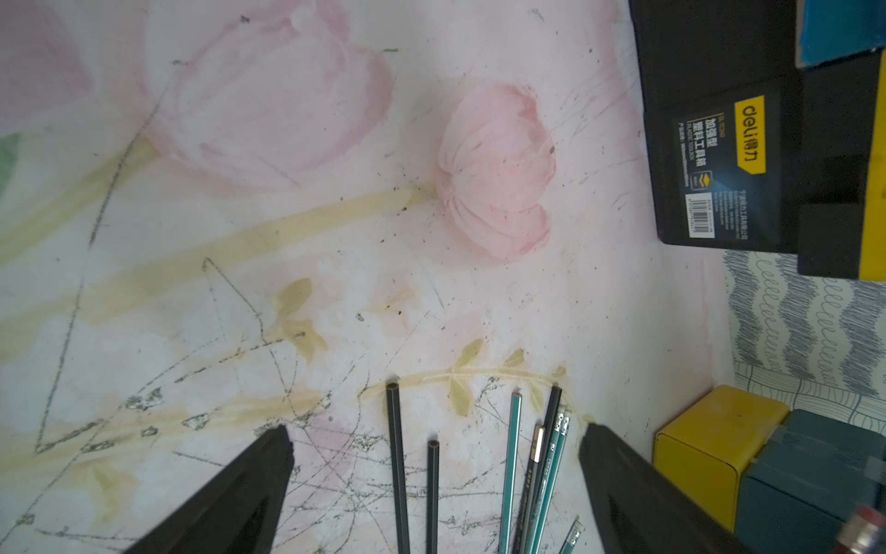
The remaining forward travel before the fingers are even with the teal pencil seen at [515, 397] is 10.4 cm.
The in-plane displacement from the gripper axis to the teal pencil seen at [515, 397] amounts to 5.8 cm to the right and 9.5 cm down.
